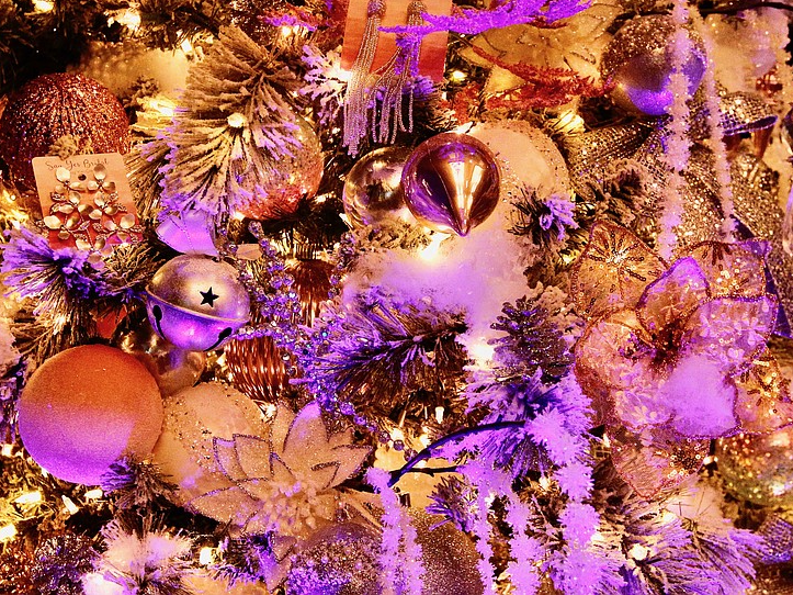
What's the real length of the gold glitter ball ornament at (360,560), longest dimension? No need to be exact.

Approx. 9 cm

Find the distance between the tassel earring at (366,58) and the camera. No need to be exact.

Approx. 55 cm

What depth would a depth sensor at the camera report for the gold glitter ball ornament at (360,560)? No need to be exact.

Approx. 50 cm

